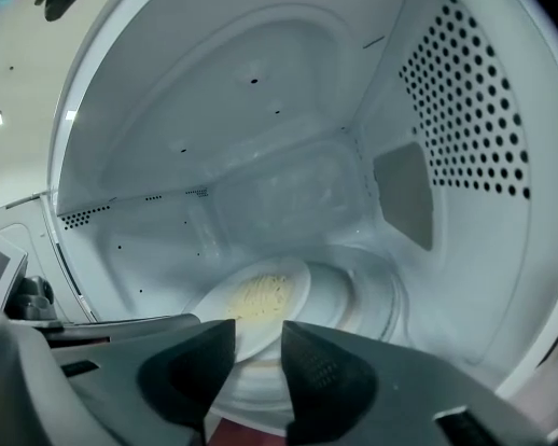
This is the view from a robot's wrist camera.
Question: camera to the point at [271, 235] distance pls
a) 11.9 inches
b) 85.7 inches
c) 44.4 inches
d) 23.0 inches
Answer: a

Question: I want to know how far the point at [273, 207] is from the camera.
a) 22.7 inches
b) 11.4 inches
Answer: b

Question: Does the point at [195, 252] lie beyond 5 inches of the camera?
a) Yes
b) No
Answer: a

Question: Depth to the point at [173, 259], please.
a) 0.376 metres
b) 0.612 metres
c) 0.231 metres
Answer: c

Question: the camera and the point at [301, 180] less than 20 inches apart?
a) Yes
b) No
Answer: a

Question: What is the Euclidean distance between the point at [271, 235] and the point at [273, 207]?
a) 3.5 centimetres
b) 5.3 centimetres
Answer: b

